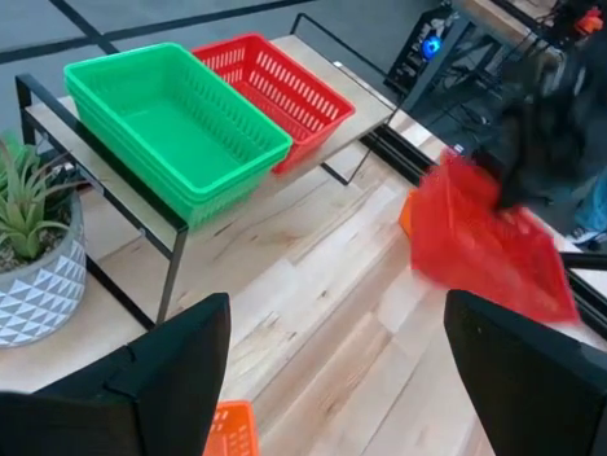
How far must the jaws travel forward to reach the level of the top red basket located at x=308, y=109 (cm)?
Answer:
40.1
How far must the jaws travel forward to reach the level of the orange basket located at x=233, y=435 (cm)?
Answer:
21.2
How far must the jaws travel forward to reach the level of the green basket located at x=181, y=128 (cm)?
Answer:
31.8
Teleop check: in the wrist view, should I jog up or down to line up with the green basket located at x=181, y=128, and how far (cm)?
Answer:
up: 1.6
